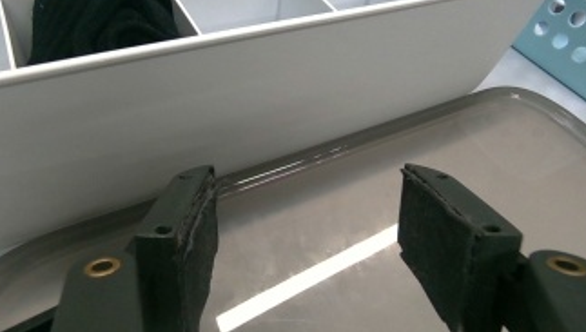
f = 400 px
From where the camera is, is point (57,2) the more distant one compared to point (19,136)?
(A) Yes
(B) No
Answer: (A)
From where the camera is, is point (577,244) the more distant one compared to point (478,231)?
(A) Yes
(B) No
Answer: (A)
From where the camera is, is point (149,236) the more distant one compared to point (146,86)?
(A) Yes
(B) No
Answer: (B)
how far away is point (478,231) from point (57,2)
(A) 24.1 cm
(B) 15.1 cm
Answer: (B)
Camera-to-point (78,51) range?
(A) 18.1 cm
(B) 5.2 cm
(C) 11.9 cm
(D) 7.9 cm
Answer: (C)
